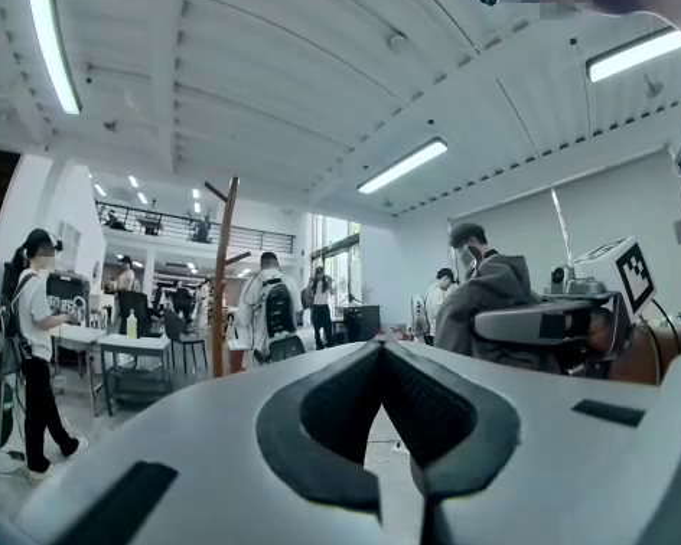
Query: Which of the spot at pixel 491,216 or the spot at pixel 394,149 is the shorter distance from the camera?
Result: spot at pixel 394,149
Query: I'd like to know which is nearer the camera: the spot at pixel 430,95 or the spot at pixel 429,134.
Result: spot at pixel 430,95
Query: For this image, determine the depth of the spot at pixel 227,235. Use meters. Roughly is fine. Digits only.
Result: 0.7
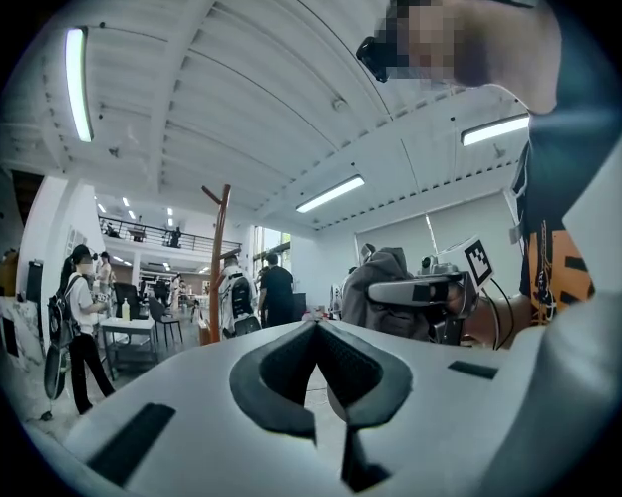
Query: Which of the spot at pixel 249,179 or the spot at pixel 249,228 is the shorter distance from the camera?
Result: spot at pixel 249,179
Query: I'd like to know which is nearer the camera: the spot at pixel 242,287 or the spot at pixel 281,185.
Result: spot at pixel 242,287
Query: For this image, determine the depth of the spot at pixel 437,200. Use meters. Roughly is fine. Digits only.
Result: 2.4
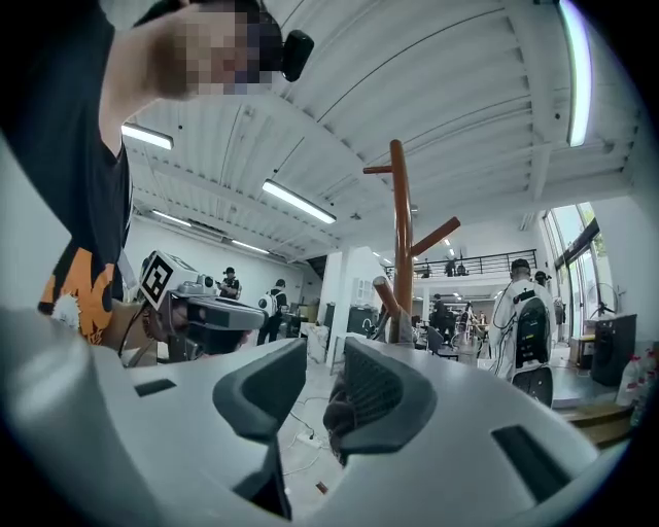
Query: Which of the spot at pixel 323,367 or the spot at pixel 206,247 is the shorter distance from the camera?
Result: spot at pixel 323,367
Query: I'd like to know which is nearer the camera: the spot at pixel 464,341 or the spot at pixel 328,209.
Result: spot at pixel 328,209
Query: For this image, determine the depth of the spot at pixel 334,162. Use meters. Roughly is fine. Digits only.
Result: 1.7
